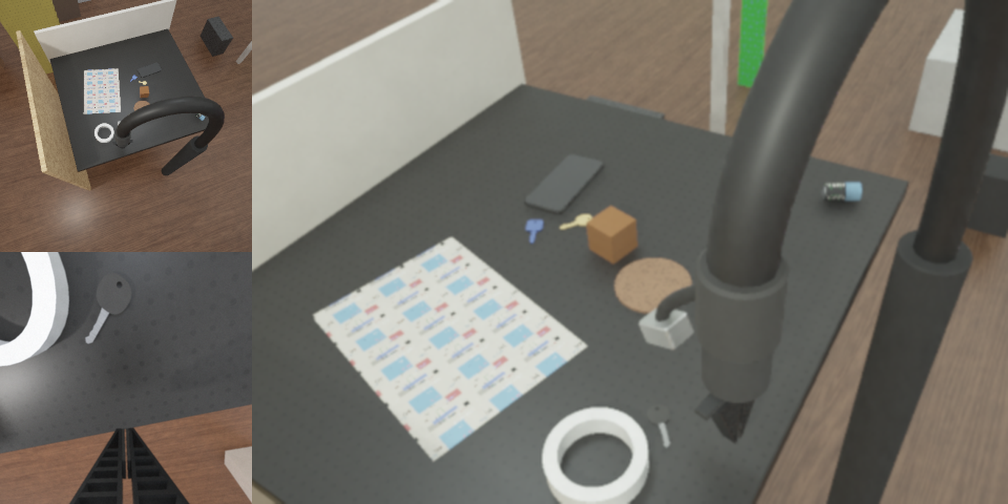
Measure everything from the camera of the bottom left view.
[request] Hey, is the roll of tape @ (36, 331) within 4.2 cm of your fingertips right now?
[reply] no
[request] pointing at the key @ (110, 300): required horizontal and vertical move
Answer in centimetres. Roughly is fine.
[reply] left by 1 cm, then up by 9 cm
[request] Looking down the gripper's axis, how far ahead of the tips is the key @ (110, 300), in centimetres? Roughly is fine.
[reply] roughly 4 cm
